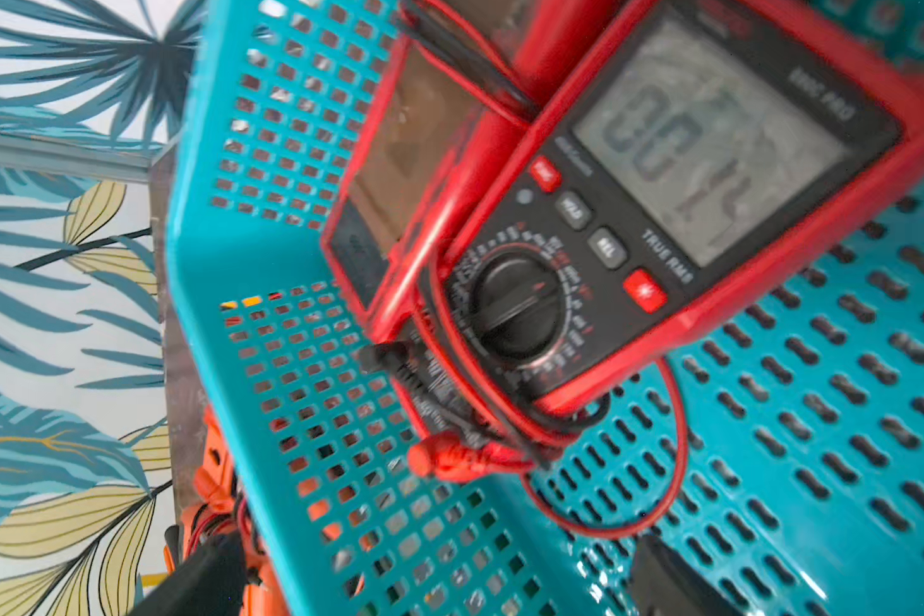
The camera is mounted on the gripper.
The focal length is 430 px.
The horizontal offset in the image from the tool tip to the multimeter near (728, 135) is 7.7 cm to the right.
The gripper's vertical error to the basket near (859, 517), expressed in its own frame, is 2.4 cm down.
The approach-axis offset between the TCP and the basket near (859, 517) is 3.1 cm.
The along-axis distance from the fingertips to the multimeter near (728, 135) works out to 5.6 cm.
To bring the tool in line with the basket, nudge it right.
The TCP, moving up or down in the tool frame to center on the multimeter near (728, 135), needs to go 7.7 cm up.
